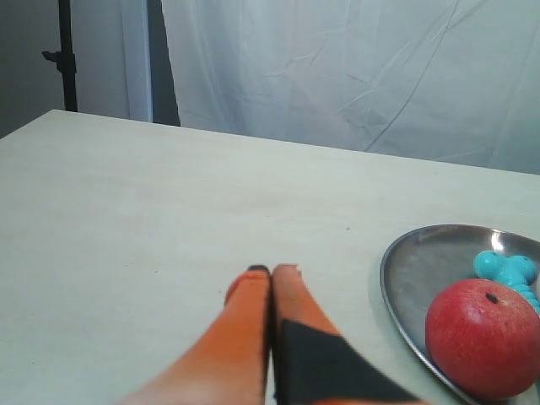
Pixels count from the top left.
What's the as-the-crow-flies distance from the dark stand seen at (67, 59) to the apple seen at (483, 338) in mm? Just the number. 753
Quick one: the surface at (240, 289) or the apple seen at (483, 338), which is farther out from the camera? apple seen at (483, 338)
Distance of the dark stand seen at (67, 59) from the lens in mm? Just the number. 742
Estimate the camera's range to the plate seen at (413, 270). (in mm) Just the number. 424
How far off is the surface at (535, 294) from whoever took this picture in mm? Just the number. 388
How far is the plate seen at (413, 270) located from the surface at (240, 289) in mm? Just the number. 365
